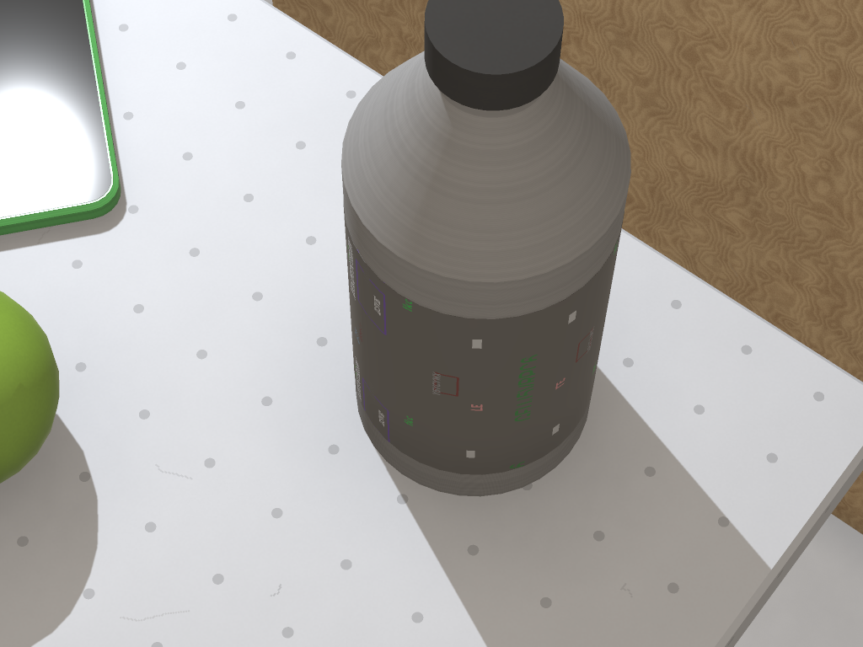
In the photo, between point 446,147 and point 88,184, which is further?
point 88,184

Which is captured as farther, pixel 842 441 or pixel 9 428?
pixel 842 441

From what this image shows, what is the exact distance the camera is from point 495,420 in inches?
19.33

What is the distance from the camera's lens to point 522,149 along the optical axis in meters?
0.413

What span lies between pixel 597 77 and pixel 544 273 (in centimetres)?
77.5

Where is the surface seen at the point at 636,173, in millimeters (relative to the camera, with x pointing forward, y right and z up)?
(1238, 137, 100)

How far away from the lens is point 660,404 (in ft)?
1.798

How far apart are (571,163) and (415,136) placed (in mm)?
36

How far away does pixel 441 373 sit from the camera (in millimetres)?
470

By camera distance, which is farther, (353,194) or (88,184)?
(88,184)

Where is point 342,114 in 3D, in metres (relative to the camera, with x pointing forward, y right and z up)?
(0.599, -0.029, 0.068)

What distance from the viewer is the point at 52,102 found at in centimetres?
59.0

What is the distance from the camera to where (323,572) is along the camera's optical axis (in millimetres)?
521

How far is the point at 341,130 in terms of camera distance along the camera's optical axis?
0.596 meters

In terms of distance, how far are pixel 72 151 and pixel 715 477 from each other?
0.223m

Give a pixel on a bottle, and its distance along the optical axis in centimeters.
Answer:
[481,248], 42.4 centimeters

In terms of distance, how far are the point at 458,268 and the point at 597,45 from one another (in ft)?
2.482

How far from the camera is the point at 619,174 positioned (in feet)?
1.437
